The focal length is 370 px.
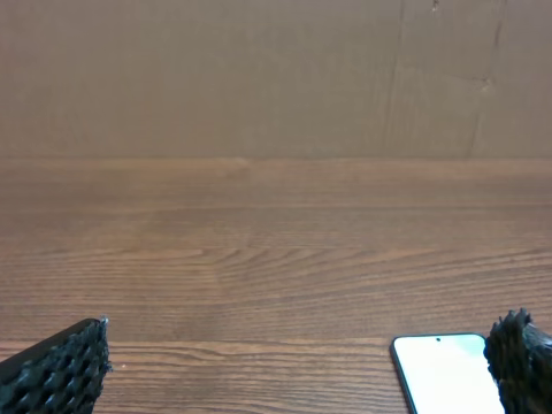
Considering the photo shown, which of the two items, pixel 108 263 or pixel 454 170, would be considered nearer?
pixel 108 263

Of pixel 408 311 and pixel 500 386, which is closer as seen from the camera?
pixel 500 386

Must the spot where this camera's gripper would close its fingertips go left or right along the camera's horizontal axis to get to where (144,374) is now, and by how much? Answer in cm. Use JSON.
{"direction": "left", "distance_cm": 10.0}

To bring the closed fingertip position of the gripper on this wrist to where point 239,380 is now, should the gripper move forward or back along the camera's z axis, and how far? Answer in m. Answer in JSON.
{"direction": "forward", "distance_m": 0.178}

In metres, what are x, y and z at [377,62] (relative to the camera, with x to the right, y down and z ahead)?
(0.152, -0.216, 0.552)

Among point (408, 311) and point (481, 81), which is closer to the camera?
point (408, 311)

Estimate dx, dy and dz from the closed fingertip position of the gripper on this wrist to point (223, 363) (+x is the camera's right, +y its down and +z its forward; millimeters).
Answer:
(-42, 86, 190)

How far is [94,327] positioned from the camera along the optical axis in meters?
0.088

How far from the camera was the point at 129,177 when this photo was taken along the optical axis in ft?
1.867

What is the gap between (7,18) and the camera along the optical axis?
543 millimetres

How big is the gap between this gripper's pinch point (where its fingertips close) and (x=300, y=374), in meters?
0.202

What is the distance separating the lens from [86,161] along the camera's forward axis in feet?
2.046

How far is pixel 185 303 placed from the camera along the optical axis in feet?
1.121

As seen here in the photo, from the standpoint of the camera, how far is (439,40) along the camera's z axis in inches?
21.07

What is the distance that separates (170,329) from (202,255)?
101 mm

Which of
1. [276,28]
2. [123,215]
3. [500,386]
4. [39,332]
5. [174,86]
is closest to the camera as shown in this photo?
[500,386]

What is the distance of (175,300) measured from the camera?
345 millimetres

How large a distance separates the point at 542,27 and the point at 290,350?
1.884 feet

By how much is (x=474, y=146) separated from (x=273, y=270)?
0.438 metres

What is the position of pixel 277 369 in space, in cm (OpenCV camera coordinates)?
(0.1, 12.2, 27.9)

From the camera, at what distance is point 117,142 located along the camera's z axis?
0.624m

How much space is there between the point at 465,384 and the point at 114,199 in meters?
0.456

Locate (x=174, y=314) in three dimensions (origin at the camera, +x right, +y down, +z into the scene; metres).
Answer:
(-0.089, 0.094, 0.330)

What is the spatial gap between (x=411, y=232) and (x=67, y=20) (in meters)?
0.556

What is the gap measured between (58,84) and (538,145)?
780 millimetres

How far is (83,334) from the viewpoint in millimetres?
84

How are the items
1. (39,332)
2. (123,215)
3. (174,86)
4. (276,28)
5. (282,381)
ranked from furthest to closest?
(174,86)
(276,28)
(123,215)
(39,332)
(282,381)
